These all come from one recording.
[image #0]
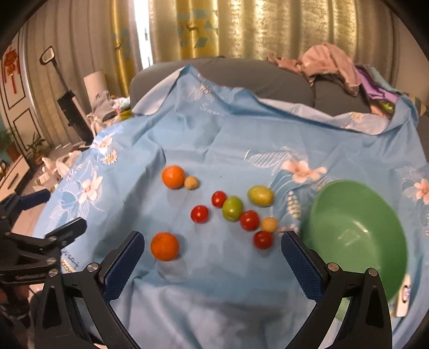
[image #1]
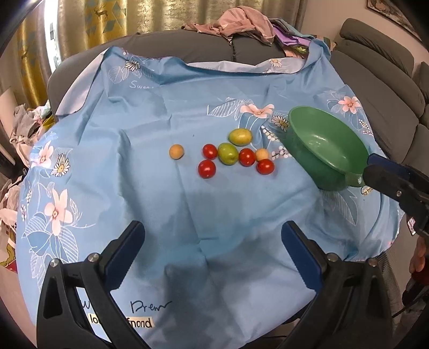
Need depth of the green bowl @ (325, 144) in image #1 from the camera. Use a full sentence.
From the lens, the green bowl @ (325, 144) in image #1 is about 0.344 metres away.
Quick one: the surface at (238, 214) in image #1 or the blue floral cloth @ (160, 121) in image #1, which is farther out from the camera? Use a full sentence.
Seen from the camera, of the blue floral cloth @ (160, 121) in image #1 and the surface at (238, 214) in image #1 the further one is the blue floral cloth @ (160, 121) in image #1.
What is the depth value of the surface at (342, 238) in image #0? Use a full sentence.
Along the camera's viewing axis, the surface at (342, 238) in image #0 is 0.207 metres out.
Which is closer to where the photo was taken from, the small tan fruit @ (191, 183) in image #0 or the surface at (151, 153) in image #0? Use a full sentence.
From the camera's viewpoint, the closer of the small tan fruit @ (191, 183) in image #0 and the surface at (151, 153) in image #0 is the small tan fruit @ (191, 183) in image #0.
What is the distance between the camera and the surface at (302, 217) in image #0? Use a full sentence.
The surface at (302, 217) in image #0 lies at roughly 0.225 metres from the camera.
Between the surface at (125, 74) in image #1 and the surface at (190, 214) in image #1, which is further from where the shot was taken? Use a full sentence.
Between the surface at (190, 214) in image #1 and the surface at (125, 74) in image #1, the greater distance from the camera belongs to the surface at (125, 74) in image #1.
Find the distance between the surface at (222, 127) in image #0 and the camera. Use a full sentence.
Judging by eye, the surface at (222, 127) in image #0 is 0.467 metres from the camera.
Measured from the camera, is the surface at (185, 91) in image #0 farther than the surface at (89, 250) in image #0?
yep
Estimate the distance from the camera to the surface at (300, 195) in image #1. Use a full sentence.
The estimated depth of the surface at (300, 195) in image #1 from the camera is 0.222 metres.
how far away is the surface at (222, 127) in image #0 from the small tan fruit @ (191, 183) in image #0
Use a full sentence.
A string stretched from the small tan fruit @ (191, 183) in image #0 to the surface at (222, 127) in image #0 would measure 0.246 metres.
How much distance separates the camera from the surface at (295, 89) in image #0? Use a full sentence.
The surface at (295, 89) in image #0 lies at roughly 0.470 metres from the camera.
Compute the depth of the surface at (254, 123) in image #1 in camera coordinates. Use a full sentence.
The surface at (254, 123) in image #1 lies at roughly 0.323 metres from the camera.
